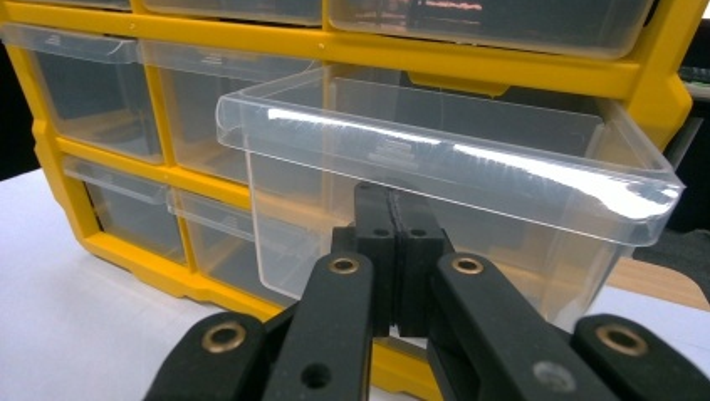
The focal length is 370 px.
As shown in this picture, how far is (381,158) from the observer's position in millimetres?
91

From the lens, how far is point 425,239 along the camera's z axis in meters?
0.082

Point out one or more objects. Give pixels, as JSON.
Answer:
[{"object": "pulled-out clear drawer", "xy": [437, 165]}]

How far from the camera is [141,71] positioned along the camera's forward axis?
0.225m

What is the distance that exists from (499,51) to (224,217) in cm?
18.4

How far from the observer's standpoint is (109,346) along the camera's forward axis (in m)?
0.262

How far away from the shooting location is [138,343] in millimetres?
266

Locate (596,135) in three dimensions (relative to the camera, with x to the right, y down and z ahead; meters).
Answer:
(0.095, -0.026, 0.143)

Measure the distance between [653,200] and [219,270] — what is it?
0.897 ft

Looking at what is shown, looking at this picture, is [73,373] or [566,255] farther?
[73,373]

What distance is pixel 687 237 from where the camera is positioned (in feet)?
4.771

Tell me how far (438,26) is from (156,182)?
0.711 ft

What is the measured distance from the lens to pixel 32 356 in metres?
0.253

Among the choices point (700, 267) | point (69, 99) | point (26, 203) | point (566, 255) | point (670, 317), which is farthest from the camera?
point (700, 267)

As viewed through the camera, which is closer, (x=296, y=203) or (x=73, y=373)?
(x=296, y=203)

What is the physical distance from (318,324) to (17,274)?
1.287 ft

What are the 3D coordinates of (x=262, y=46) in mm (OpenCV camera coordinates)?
(-45, -75, 177)

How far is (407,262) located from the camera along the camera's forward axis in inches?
3.29
